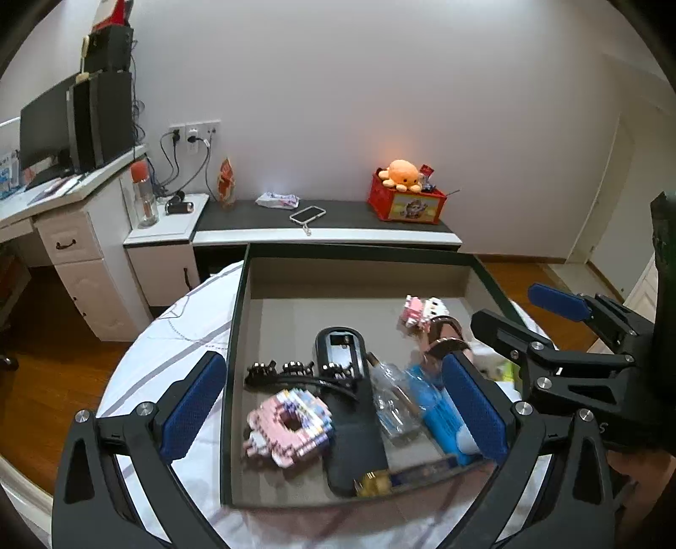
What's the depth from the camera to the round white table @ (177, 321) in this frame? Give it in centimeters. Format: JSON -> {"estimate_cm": 23.2}
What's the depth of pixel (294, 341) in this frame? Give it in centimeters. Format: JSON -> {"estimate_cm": 23.6}
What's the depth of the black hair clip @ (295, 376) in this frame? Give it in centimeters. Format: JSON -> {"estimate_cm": 18.8}
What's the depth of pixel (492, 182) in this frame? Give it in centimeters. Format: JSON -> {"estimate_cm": 136.3}
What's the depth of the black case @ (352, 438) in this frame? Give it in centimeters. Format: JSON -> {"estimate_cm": 16.1}
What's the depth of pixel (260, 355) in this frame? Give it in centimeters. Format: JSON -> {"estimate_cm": 21.9}
